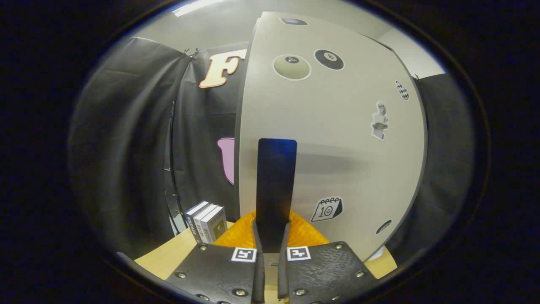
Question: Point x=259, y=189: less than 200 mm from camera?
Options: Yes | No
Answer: Yes

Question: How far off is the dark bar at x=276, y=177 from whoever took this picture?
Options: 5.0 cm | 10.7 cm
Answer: 10.7 cm

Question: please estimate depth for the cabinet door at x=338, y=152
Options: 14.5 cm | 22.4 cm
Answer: 14.5 cm

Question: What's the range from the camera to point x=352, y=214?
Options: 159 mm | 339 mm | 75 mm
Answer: 159 mm

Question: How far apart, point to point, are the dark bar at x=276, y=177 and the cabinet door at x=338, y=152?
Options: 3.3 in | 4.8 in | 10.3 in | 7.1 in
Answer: 3.3 in

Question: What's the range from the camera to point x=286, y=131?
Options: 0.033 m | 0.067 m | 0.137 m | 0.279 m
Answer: 0.137 m

